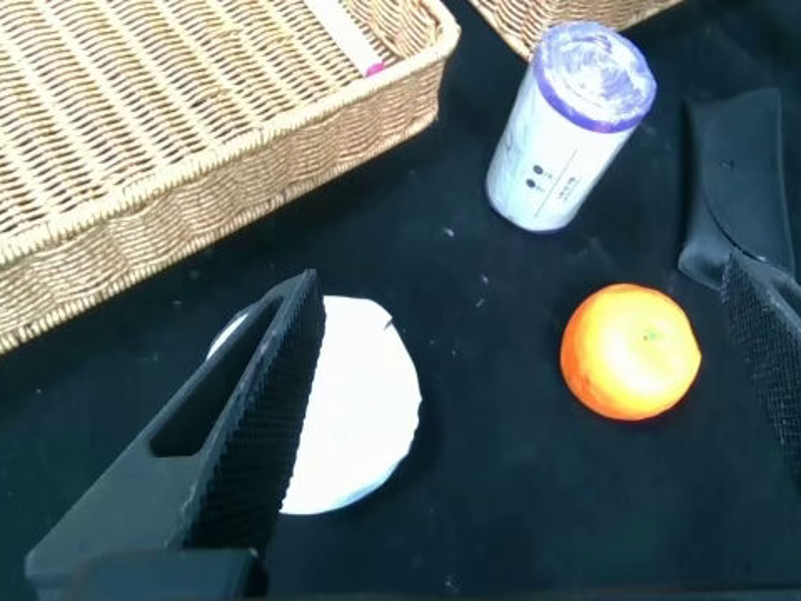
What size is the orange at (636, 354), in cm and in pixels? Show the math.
Actual span ≈ 7.2 cm
Edges: (565, 337), (698, 370)
Apparent span = √((698 − 565)² + (370 − 337)²) = 137 px
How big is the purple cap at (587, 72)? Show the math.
Actual span ≈ 6.2 cm
Edges: (541, 42), (647, 112)
Apparent span = √((647 − 541)² + (112 − 42)²) = 127 px
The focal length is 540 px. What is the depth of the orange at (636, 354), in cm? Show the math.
Distance from the camera = focal length × actual span / apparent span = 540 × 7.2 / 137 = 28.4 cm
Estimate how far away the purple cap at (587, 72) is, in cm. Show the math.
Distance from the camera = focal length × actual span / apparent span = 540 × 6.2 / 127 = 26.4 cm
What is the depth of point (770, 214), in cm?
36.8
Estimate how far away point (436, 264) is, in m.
0.325
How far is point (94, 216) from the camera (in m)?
0.228
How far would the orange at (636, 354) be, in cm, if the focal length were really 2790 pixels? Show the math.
Distance from the camera = focal length × actual span / apparent span = 2790 × 7.2 / 137 = 146.6 cm
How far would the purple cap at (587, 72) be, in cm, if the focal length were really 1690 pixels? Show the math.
Distance from the camera = focal length × actual span / apparent span = 1690 × 6.2 / 127 = 82.5 cm
